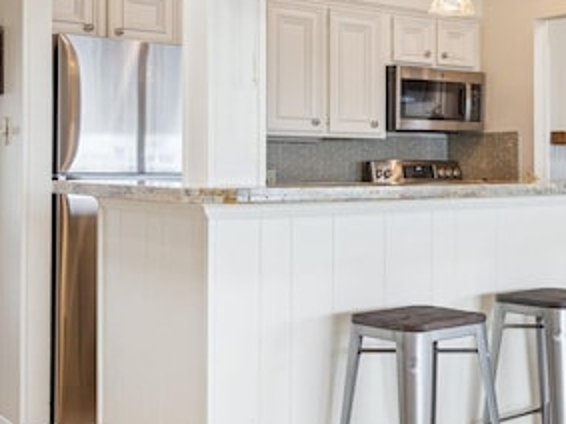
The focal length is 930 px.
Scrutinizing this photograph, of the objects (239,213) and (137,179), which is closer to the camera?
(239,213)

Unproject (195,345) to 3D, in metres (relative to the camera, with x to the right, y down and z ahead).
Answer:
(-0.23, 0.36, 2.62)

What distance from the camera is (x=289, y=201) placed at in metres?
2.50

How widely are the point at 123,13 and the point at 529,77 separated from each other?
8.80 ft

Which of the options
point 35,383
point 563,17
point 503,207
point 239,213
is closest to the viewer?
point 239,213

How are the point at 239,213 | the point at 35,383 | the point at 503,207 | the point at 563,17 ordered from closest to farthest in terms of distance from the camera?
the point at 239,213 < the point at 503,207 < the point at 35,383 < the point at 563,17

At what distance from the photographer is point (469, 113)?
612 cm

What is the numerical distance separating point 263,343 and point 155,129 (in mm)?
1731

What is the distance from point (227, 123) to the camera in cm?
256

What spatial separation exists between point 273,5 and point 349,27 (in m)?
0.55

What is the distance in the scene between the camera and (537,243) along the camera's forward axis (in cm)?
329

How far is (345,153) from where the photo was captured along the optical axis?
19.5 feet

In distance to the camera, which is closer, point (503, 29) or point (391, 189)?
point (391, 189)

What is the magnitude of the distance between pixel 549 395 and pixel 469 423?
29 cm

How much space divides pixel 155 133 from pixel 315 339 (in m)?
1.69

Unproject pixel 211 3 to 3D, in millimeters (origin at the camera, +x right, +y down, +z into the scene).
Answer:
(-188, -556, 2509)

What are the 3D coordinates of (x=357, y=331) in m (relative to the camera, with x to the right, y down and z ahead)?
(0.21, 0.34, 2.66)

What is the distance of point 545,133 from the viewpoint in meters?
6.08

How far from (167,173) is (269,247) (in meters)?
1.65

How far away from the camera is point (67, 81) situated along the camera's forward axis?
12.9ft

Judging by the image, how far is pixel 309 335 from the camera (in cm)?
274

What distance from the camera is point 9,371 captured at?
13.3 ft

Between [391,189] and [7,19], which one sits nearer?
[391,189]
